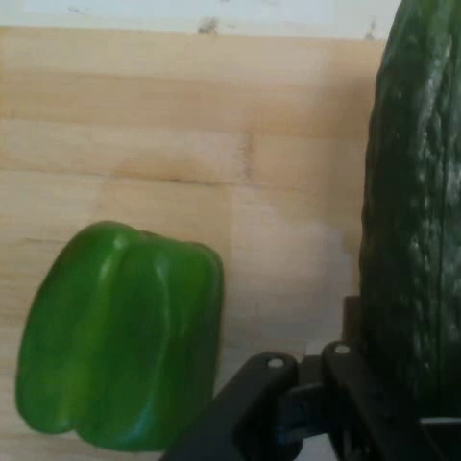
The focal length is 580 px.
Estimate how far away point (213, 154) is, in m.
0.265
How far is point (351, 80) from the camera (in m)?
0.261
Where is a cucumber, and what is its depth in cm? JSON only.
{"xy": [436, 211], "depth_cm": 14.5}
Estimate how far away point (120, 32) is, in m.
0.276
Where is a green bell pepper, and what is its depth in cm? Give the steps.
Location: (119, 335)
Endpoints: (29, 315), (216, 362)
Size in the image = √((216 - 29)² + (362 - 315)²) = 193 px
Physical size ≈ 6.9 cm
Depth = focal length · physical size / size in the image = 580 · 6.9 / 193 = 20.7 cm
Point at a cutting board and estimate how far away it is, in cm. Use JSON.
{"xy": [191, 145], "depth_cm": 26.6}
